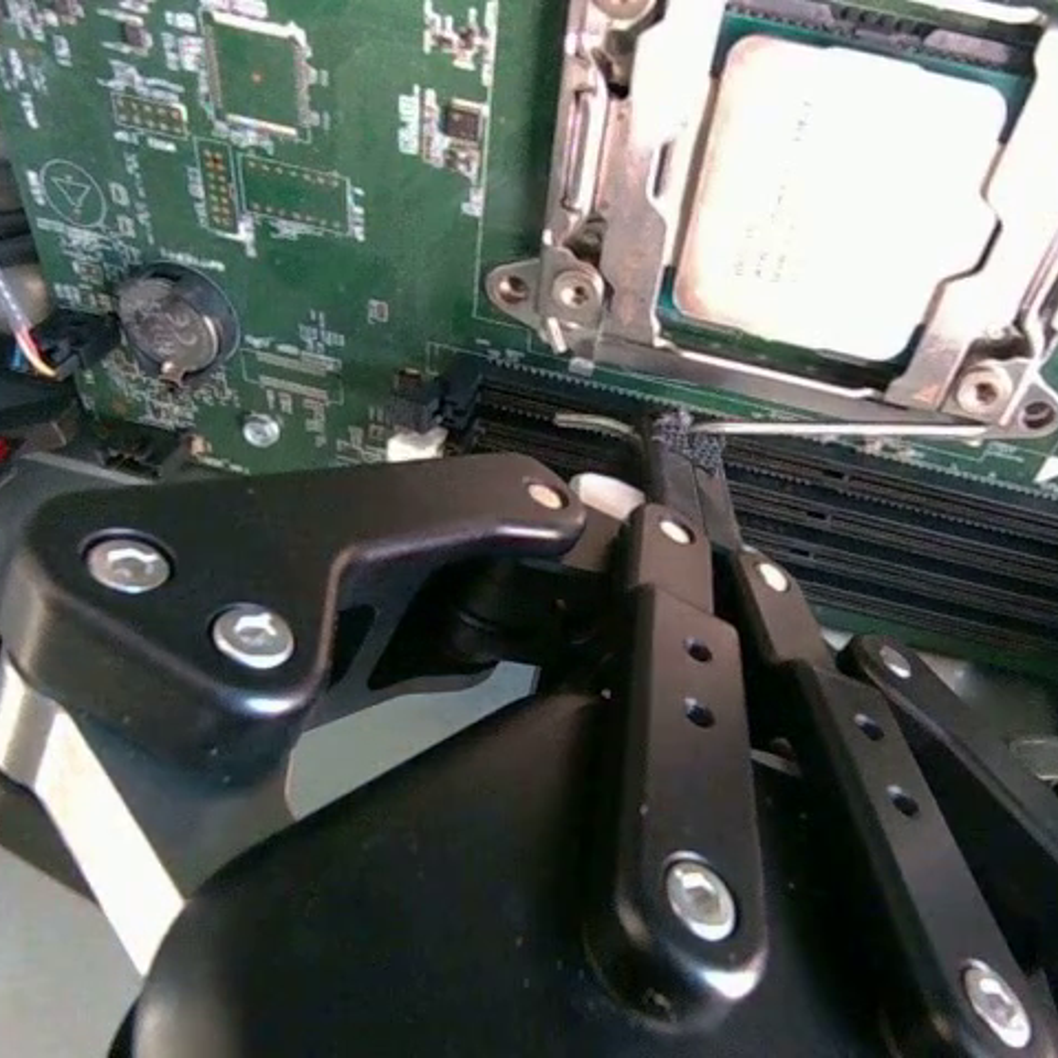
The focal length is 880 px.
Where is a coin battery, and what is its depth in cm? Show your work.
Location: (175, 320)
Edges: (154, 272), (200, 372)
Apparent span = sqrt((200 - 154)^2 + (372 - 272)^2) = 110 px
Actual span ≈ 2.1 cm
Distance = focal length * actual span / apparent span = 880 * 2.1 / 110 = 16.8 cm
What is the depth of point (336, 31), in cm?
13.3
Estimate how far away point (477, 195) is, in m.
0.145
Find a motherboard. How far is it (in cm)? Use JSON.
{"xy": [340, 221], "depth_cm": 15.3}
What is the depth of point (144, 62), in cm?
14.2
